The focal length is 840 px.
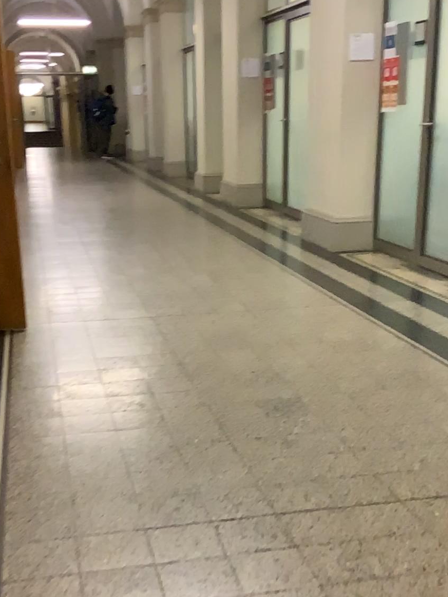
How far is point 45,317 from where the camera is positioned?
4.78 metres

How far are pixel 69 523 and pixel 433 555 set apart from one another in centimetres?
105

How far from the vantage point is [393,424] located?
3246mm

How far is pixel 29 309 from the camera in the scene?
4937 mm

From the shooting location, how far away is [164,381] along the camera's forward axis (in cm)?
374

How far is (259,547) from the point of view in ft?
7.57

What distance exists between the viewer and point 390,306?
500 centimetres

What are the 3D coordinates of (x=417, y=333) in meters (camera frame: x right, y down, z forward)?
(1.03, 0.19, 4.47)

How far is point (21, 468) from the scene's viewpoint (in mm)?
2852

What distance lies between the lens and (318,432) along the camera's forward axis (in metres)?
3.15

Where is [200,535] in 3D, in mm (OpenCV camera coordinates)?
(-69, 681, 2375)

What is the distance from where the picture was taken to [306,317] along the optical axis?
481 centimetres

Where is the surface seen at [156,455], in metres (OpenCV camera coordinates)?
(-0.24, 0.56, 2.94)
